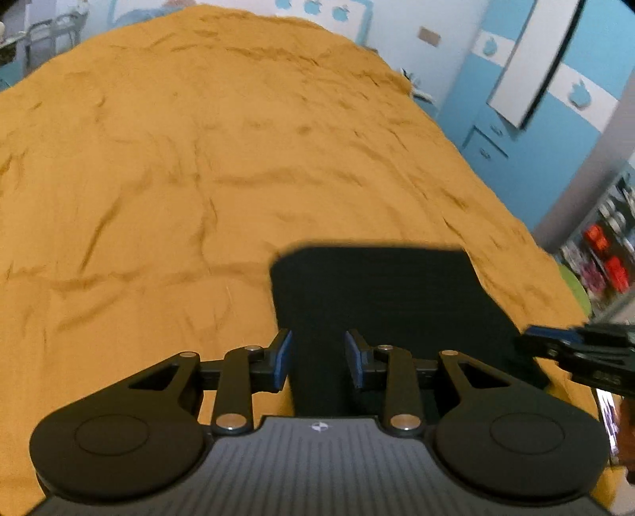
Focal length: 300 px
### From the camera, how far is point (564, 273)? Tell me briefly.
The range from the camera to point (564, 273) is 41.0 inches.

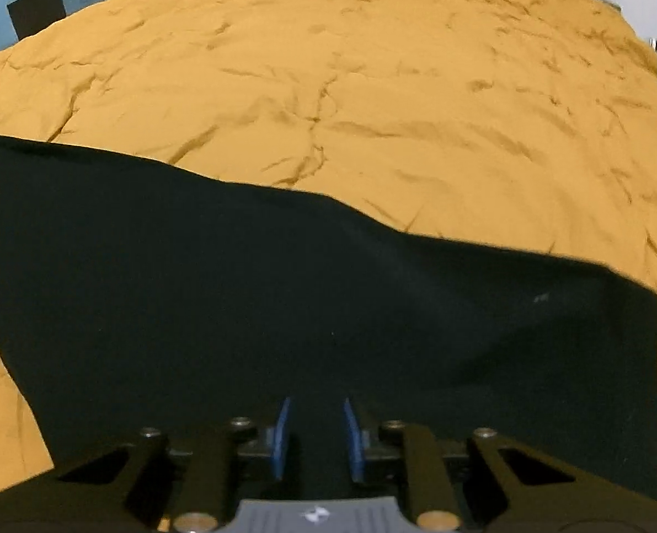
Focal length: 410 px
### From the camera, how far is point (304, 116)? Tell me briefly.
The range from the camera to point (304, 116) is 15.0 inches.

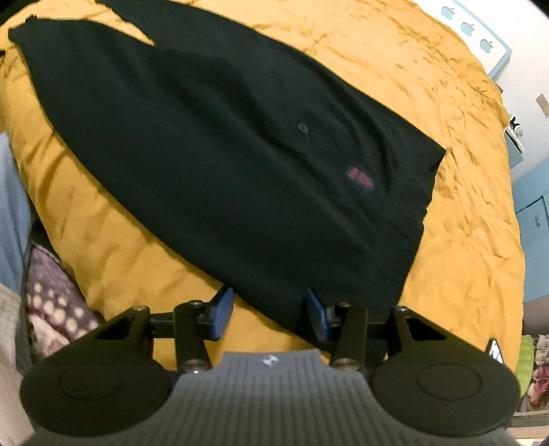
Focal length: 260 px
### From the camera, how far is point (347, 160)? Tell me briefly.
The range from the camera to point (347, 160) is 11.3 inches.

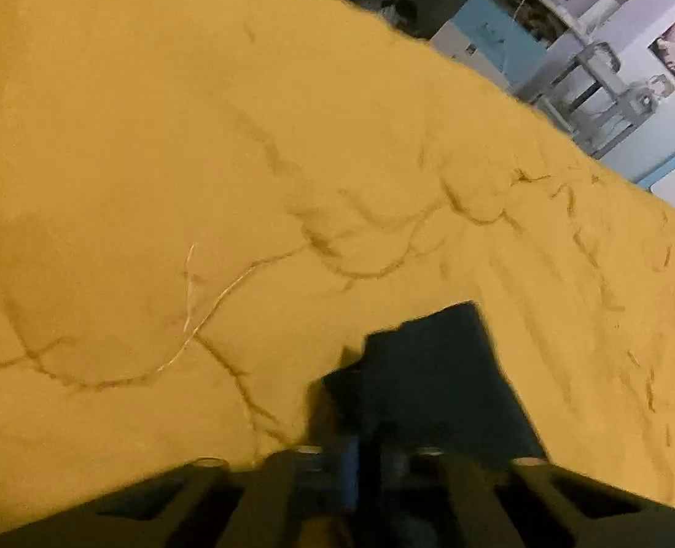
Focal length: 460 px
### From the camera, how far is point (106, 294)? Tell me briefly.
The range from the camera to point (106, 294) is 5.2 inches.

